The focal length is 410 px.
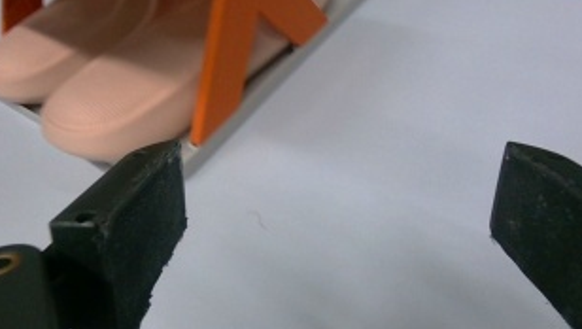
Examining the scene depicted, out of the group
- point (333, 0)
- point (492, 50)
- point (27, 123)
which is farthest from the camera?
point (333, 0)

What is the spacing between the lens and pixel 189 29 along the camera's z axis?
0.271m

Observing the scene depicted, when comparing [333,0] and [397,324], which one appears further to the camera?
[333,0]

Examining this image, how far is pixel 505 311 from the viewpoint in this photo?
163 millimetres

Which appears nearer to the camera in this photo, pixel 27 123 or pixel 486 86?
pixel 486 86

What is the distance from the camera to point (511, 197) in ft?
0.303

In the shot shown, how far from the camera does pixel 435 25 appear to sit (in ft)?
0.973

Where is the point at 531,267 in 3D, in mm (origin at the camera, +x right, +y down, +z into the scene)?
(51, 22, 86)

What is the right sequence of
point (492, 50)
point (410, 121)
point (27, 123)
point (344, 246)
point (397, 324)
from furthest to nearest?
point (27, 123), point (492, 50), point (410, 121), point (344, 246), point (397, 324)

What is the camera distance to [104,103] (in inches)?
9.02

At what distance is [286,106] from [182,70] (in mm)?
68

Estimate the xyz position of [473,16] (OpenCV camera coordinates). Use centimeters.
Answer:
(13.5, -11.0, 29.7)

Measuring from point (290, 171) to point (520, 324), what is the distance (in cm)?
12.8

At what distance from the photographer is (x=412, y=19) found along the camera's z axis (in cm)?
30.6

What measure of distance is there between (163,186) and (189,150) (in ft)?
0.514

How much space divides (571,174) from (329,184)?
14.5 centimetres

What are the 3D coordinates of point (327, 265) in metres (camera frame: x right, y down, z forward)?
(0.017, 0.046, 0.188)

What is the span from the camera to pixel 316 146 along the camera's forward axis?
239 mm

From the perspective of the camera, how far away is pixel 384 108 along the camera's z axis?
24.9 centimetres

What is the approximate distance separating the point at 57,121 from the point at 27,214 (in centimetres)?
5.8

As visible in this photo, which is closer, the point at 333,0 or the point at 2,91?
the point at 2,91

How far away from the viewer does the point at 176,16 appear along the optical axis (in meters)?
0.286

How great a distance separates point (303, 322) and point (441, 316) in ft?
0.183
